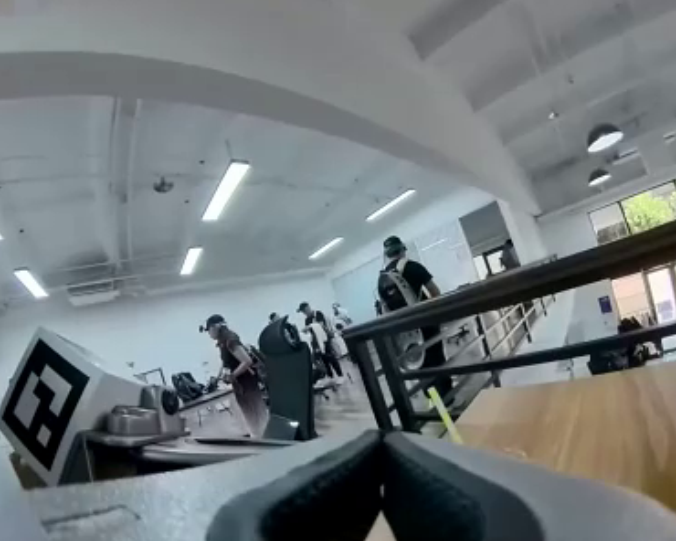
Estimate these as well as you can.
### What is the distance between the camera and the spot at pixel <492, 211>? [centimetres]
Maybe 532.9cm.

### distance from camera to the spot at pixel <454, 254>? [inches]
Its depth is about 222.4in.

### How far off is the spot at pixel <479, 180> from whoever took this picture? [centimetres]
310.6cm, roughly.

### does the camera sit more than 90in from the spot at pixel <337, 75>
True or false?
False

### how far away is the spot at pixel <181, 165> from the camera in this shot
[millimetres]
It's roughly 3724mm from the lens.

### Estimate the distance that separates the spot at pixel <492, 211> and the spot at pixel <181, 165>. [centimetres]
Close to 576.6cm.

